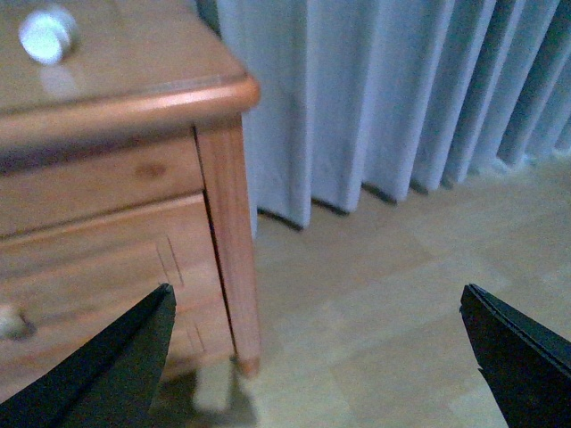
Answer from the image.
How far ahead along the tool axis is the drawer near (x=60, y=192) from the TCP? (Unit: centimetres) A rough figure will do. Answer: Projected onto the approach axis, the distance from the fingertips to the drawer near (x=60, y=192) comes to 16 cm.
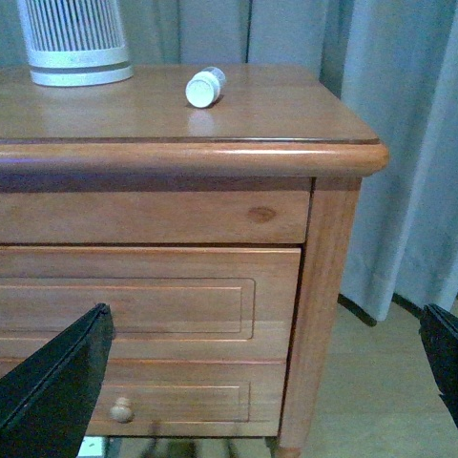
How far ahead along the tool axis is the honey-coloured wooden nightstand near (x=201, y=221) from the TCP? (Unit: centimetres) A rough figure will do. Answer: Projected onto the approach axis, the distance from the fingertips to the honey-coloured wooden nightstand near (x=201, y=221) comes to 20 cm.
